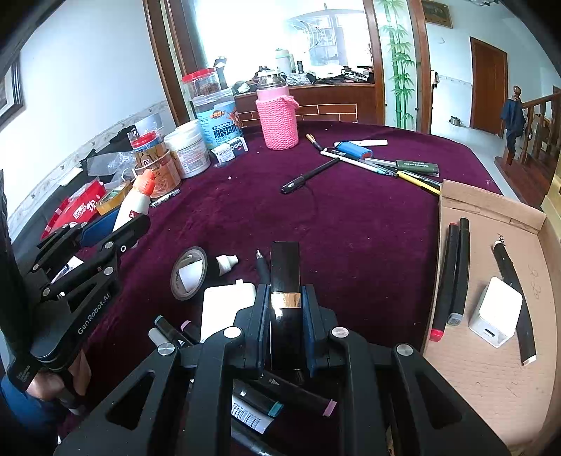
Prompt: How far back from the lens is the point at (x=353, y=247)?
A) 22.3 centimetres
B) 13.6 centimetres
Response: A)

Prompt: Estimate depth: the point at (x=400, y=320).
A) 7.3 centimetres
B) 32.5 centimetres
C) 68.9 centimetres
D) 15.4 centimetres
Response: D)

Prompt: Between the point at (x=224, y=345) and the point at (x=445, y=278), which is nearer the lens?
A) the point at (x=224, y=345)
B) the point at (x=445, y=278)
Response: A)

